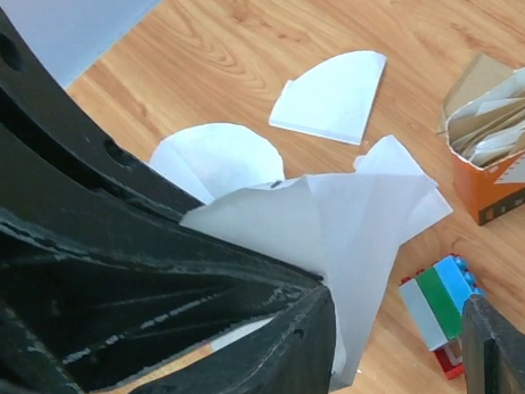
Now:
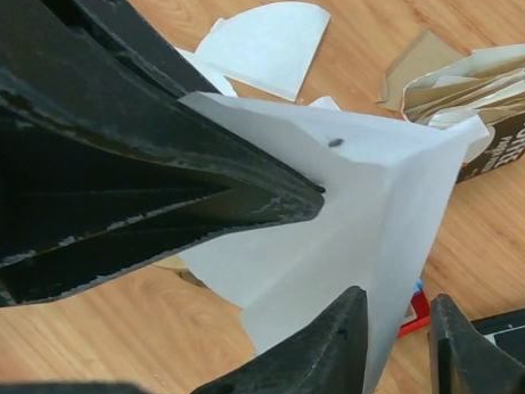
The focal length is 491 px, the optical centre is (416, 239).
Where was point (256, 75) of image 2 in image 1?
[324, 126]
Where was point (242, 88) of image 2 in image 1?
[312, 141]
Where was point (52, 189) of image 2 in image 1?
moved
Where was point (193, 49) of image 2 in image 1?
[269, 112]
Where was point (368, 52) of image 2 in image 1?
[425, 86]
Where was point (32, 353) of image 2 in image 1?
out of view
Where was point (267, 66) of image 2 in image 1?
[332, 116]
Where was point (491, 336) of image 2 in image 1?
out of view
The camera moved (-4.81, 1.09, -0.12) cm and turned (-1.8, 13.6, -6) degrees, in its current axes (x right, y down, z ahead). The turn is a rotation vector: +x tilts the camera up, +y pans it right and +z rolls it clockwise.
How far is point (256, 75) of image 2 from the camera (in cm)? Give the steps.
In image 1: (324, 126)
Lens distortion: small
Without the rotation = (324, 126) rotated by (1.8, -13.6, 6) degrees = (209, 84)
Shift in x = 209 - 256 = -47 px
Pixels from centre = 209 - 416 = -207 px
Depth = (focal length × move right - pixels from centre × move ahead) / shift = (491 × (-4.81) - (-207) × (-0.12)) / (-47) = (-2361.71 - 24.84) / (-47) = -2386.55 / (-47) = 50.8 cm
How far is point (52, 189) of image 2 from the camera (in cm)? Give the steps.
In image 1: it moved, so can't triangulate
Estimated depth ≈ 10.0 cm
